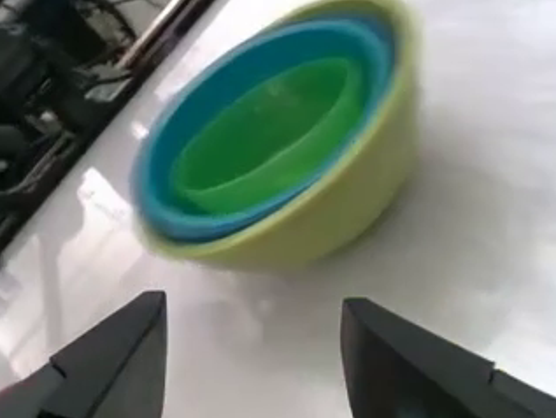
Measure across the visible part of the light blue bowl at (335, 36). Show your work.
Real size: about 16.6 cm
Edge pixels: (143, 217), (382, 30)
Size in pixels = sqrt((382 - 143)^2 + (217 - 30)^2) = 303 px
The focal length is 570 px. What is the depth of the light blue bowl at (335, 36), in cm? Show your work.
Depth = focal length * real size / size in pixels = 570 * 16.6 / 303 = 31.2 cm
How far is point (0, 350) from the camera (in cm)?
61.2
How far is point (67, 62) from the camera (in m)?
0.74
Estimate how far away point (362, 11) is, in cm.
31.9
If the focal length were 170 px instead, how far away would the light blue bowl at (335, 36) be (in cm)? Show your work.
Depth = focal length * real size / size in pixels = 170 * 16.6 / 303 = 9.3 cm
